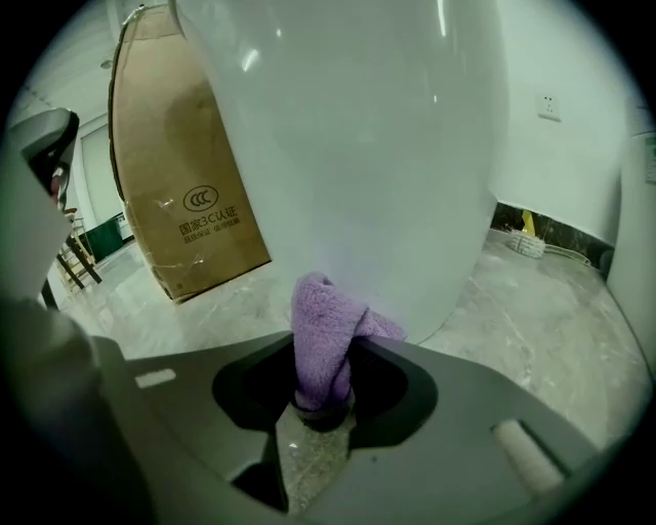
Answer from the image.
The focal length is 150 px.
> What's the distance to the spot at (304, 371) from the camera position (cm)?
7.8 centimetres.
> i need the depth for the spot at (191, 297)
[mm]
246 millimetres.
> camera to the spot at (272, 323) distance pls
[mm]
203 millimetres.
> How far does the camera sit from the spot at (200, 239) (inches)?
9.2 inches.
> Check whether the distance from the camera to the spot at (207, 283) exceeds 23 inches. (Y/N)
N.
